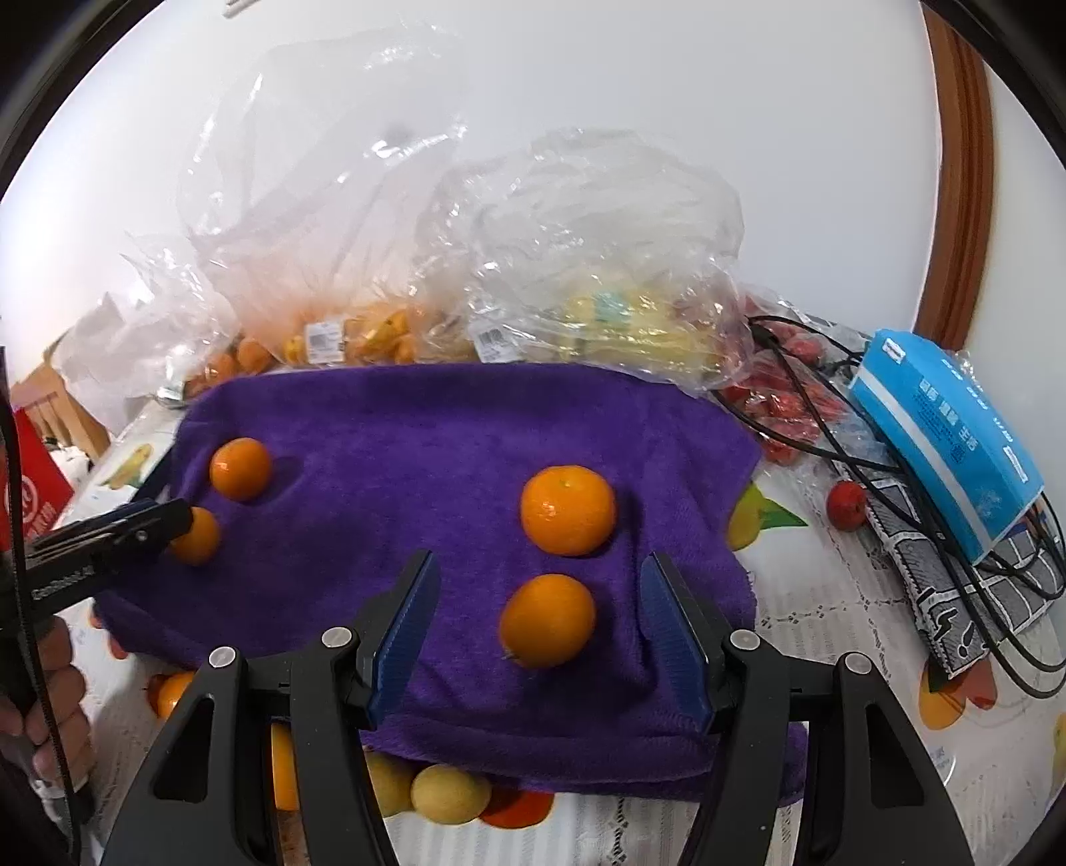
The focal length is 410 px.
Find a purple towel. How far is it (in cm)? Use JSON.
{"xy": [390, 461], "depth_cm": 23.1}
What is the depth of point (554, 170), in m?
0.16
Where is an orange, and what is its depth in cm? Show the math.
Pixel: (567, 503)
Edges: (520, 510), (615, 510)
Apparent size = 615 − 520 = 95 px
Physical size ≈ 4.0 cm
Distance from the camera = focal length × physical size / apparent size = 410 × 4.0 / 95 = 17.3 cm
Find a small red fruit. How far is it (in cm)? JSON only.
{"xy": [845, 506], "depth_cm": 17.4}
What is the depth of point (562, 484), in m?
0.17
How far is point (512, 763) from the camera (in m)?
0.09
